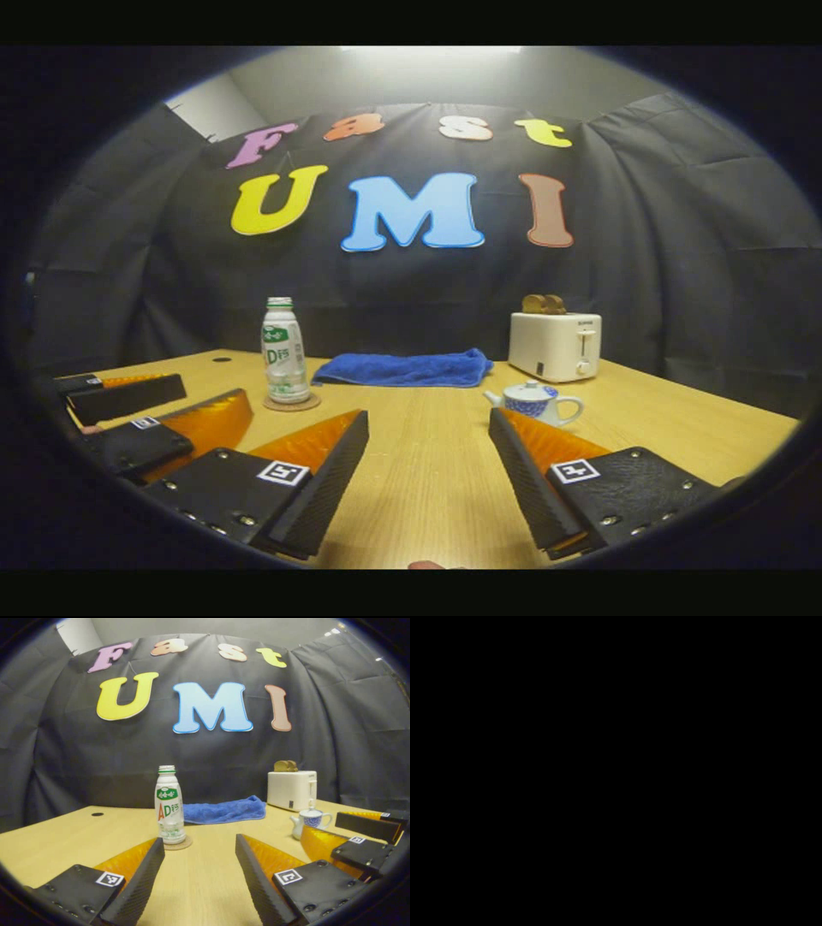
[request] What's the 3D distance pixel <186, 837> to the round coaster at <179, 846>? No need to be exact.
[reply] 0.05m.
[request] Taking depth into account, what's the distance between pixel <186, 830> and pixel <138, 669>? No need to be exact.
[reply] 0.95m.
[request] is pixel <186, 837> nearer to camera compared to pixel <298, 846>
[reply] No.
[request] What's the distance to the round coaster at <179, 846> from the camera position? No need to be exact.
[reply] 0.34m.
